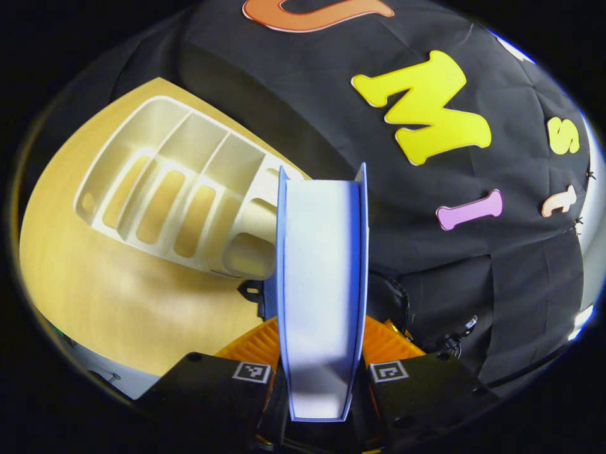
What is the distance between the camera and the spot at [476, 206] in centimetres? 48.5 cm.
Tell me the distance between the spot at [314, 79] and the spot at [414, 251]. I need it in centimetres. Around 78.7 cm.
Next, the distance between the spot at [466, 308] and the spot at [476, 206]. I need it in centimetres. approx 67.5 cm
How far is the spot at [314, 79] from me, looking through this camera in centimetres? I'd say 34.6 cm.
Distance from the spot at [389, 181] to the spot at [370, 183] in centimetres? approx 6.7 cm
